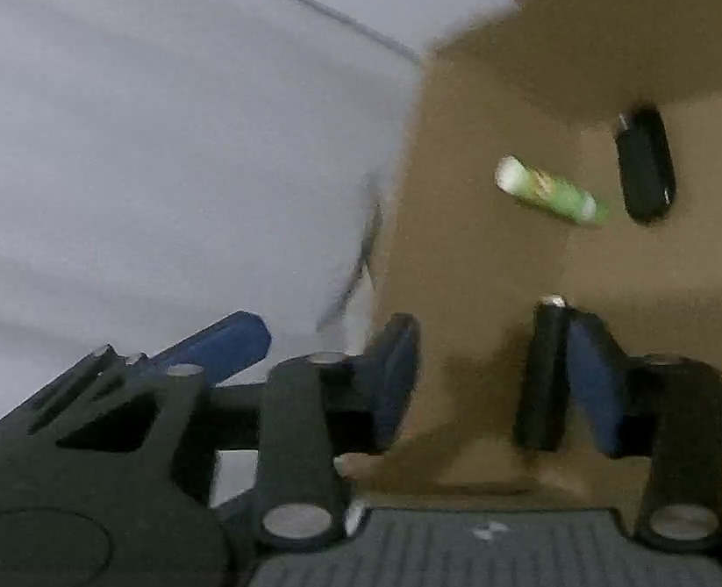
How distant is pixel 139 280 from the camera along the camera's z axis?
3.790 ft

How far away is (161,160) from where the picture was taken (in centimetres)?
116.4

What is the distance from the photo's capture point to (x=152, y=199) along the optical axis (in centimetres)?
115.8

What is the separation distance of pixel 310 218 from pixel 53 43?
61.3 centimetres

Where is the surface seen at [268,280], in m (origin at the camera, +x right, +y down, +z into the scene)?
(-0.181, -0.023, 1.298)

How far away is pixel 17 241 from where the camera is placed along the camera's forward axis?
3.416 ft

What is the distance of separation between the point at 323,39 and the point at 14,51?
634mm

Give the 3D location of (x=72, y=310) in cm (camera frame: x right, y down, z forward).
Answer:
(-51.0, 4.5, 109.6)

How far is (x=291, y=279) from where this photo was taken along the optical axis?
4.352 feet

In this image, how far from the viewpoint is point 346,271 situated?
4.568ft

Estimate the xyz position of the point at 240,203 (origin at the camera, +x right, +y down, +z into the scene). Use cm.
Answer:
(-23.2, -16.6, 125.3)

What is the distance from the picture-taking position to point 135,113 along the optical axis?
3.710ft

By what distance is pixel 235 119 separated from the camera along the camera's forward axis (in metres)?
1.233

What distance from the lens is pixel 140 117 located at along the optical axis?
3.722 feet

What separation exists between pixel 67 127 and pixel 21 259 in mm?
240
